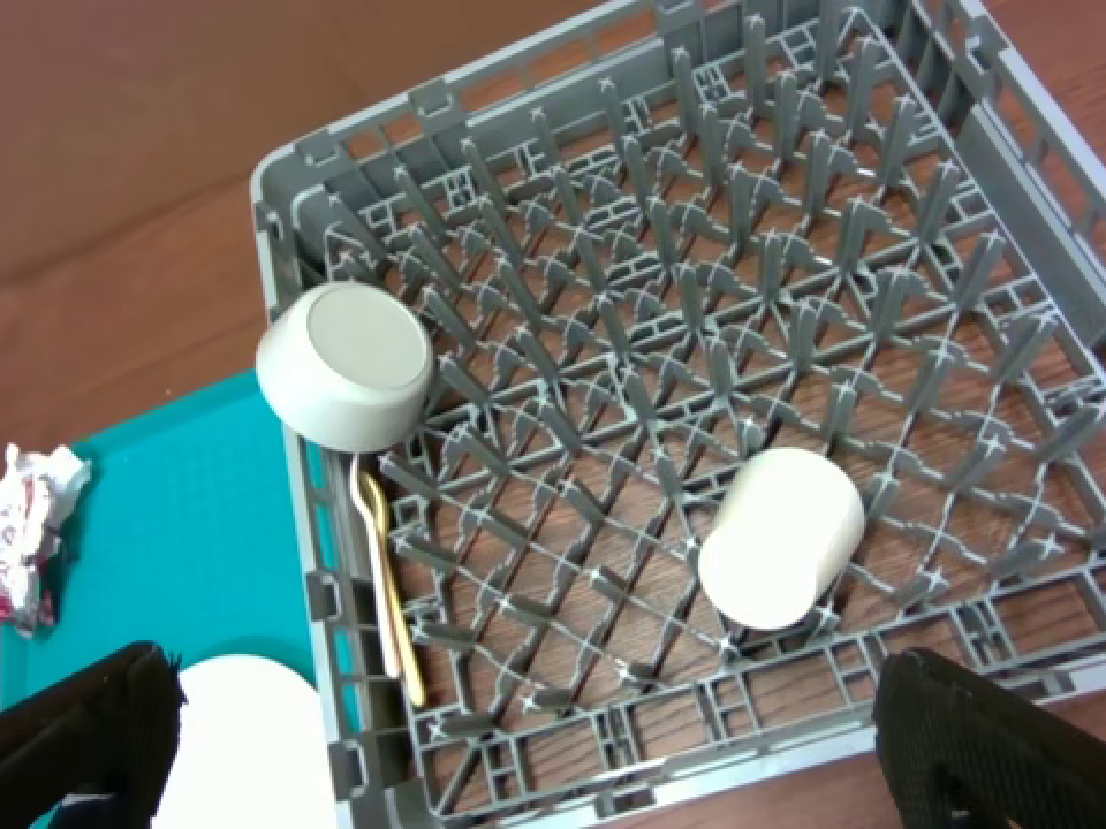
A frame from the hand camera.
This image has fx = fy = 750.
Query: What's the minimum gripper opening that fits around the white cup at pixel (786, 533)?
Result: About 2.5 in
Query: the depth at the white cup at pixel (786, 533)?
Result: About 13.8 in
